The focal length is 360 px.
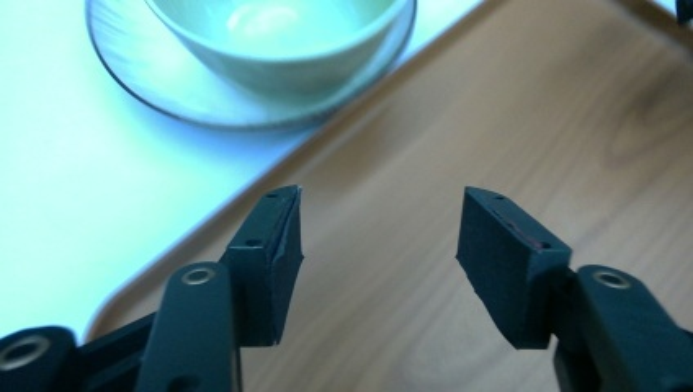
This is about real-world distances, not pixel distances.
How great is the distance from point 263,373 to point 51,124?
18.3 centimetres

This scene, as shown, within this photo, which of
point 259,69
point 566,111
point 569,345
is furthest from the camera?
point 566,111

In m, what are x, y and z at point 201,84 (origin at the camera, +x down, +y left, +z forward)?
(-0.065, 0.084, 0.204)

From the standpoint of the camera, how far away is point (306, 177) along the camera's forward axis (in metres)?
0.19

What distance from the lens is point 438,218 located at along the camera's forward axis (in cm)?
18.9

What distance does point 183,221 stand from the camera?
18.6 centimetres

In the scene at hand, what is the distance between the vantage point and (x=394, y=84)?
21.0 centimetres

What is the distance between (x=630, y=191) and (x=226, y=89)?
0.775ft

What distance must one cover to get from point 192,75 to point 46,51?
9.6 centimetres

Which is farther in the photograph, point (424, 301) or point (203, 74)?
point (203, 74)

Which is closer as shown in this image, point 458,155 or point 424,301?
point 424,301

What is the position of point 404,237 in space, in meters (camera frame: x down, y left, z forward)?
(0.021, -0.030, 0.185)

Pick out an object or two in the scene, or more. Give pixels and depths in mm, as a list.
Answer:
- bowl (278,41): 219 mm

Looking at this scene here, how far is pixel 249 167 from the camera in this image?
0.646 ft

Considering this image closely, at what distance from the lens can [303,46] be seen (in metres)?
0.22

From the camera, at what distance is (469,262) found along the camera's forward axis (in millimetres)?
97

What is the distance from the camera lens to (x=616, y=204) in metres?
0.20

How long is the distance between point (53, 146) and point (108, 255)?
0.07 metres
